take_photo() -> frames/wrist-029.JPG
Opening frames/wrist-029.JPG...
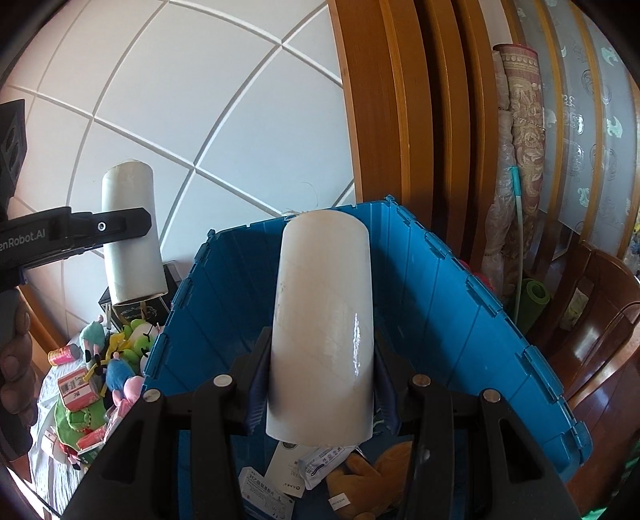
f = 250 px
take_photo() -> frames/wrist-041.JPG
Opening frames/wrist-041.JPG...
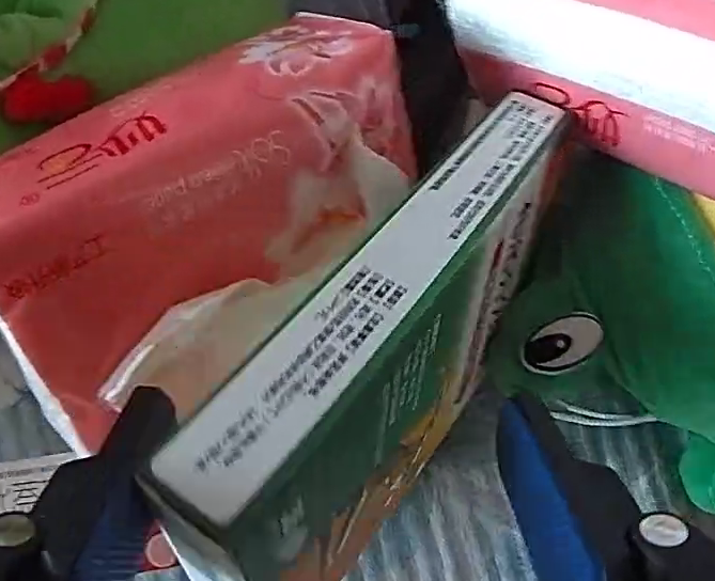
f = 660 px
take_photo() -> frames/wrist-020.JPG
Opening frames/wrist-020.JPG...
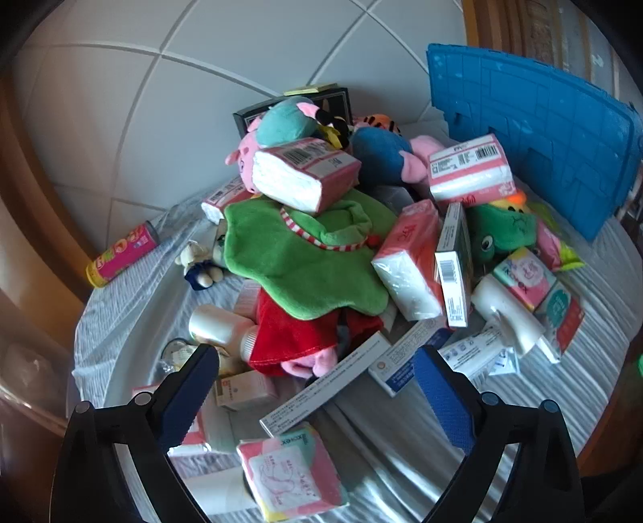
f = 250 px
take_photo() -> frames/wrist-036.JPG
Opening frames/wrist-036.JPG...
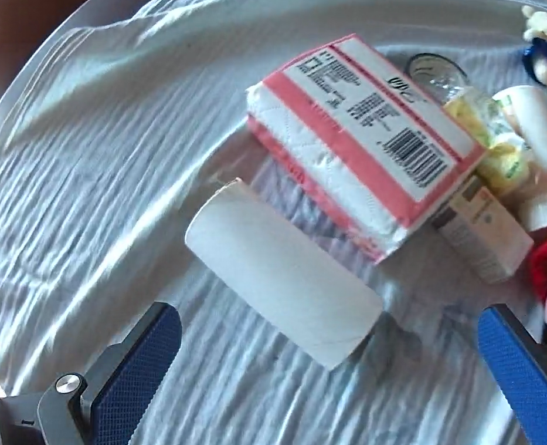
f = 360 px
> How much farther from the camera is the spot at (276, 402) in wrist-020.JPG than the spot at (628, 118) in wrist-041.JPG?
8.6 centimeters
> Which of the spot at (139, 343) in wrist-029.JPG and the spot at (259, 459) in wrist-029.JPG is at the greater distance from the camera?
the spot at (139, 343) in wrist-029.JPG
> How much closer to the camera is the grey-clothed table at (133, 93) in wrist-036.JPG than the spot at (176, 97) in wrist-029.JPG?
20.5 centimeters
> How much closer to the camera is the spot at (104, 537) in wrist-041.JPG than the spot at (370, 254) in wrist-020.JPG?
17.8 centimeters
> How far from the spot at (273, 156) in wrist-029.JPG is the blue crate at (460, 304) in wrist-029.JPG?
approximately 59.0 centimeters
